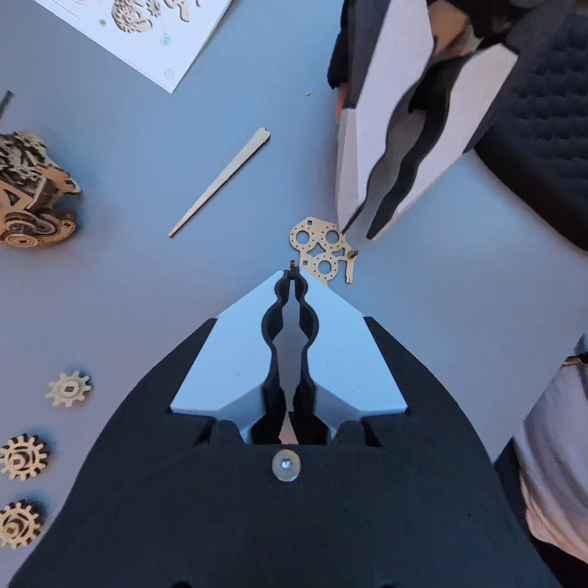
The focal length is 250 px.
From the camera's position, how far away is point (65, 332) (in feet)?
0.56

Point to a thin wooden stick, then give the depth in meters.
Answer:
(219, 182), 0.177 meters

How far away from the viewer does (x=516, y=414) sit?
0.643 feet

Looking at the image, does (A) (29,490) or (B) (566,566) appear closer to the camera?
(A) (29,490)

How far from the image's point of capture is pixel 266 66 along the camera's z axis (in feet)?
0.60

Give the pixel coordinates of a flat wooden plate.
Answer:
(321,251)

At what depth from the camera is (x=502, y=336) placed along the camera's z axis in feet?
0.64

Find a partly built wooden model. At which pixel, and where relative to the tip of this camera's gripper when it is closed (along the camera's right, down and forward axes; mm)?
(28, 203), offset (-152, -37, -11)

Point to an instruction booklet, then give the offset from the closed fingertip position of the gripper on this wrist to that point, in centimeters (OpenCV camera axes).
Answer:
[152,35], offset (-10.0, -17.1, 2.4)

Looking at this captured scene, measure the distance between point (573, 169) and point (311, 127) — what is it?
192 millimetres

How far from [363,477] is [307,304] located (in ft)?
0.21

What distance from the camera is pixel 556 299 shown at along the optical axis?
7.81 inches

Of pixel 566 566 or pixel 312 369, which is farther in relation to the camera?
pixel 566 566

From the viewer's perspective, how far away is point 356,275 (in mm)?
188

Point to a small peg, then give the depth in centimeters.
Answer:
[352,253], 17.6 centimeters

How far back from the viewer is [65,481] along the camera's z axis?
17.2 cm

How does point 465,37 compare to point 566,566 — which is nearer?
point 465,37

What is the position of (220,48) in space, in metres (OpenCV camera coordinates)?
(-0.054, -0.180, 0.181)

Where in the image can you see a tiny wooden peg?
(292, 264)

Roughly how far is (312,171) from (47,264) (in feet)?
0.65

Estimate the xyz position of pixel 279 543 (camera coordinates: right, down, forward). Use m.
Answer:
(-0.002, 0.041, 0.041)

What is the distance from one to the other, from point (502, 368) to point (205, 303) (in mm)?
236

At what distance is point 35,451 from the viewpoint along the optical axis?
0.16 m
